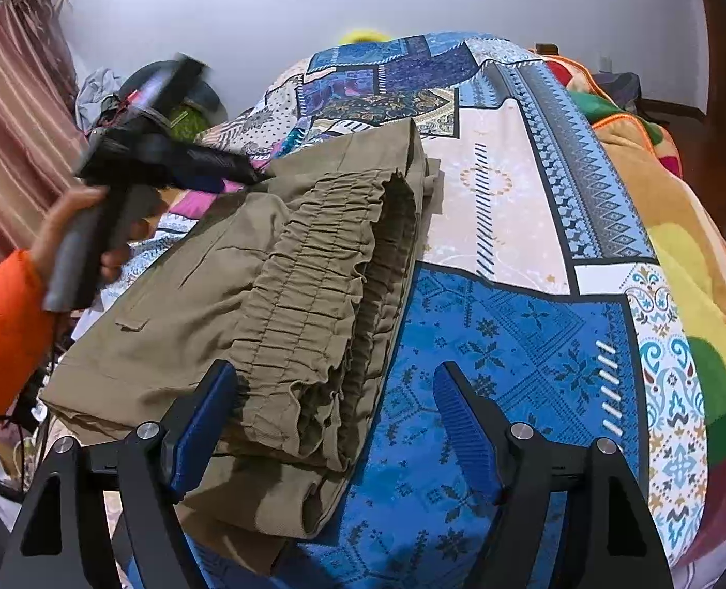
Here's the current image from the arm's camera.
**Question:** The pants at [262, 306] or pixel [221, 99], which one's closer? Use a full sentence.
**Answer:** Between the pants at [262, 306] and pixel [221, 99], the nearer to the camera turns out to be the pants at [262, 306].

**Question:** How far from the camera would you say the patchwork bed at [526, 337] is? Use a full sentence.
**Answer:** Along the camera's viewing axis, the patchwork bed at [526, 337] is 16.5cm out.

**Question:** Which is the more faraway one, pixel [282, 60] or pixel [280, 358]? Use a full sentence.
**Answer:** Seen from the camera, of pixel [282, 60] and pixel [280, 358] the further one is pixel [282, 60].

**Question:** What is the distance between the camera and pixel [225, 58]? Use a full sentence.
**Answer:** Pixel [225, 58] has a depth from the camera of 123.9cm.

**Question:** So how far away from us is pixel [537, 310] in this picture? Use a full sentence.
**Answer:** From the viewpoint of this photo, pixel [537, 310] is 17.8cm away.

**Question:** What's the depth of pixel [268, 419] in this frame? Use a full sentence.
**Answer:** The distance between the lens and pixel [268, 419] is 10.6cm.

**Question:** Give me the depth of pixel [451, 546]. Use a full sentence.
**Answer:** The depth at pixel [451, 546] is 9.3cm.

**Question:** Determine the distance from the pants at [262, 306] to the patchwork bed at [526, 337]. Use a full sentence.
**Answer:** Going straight from the pants at [262, 306] to the patchwork bed at [526, 337] covers 14.2cm.

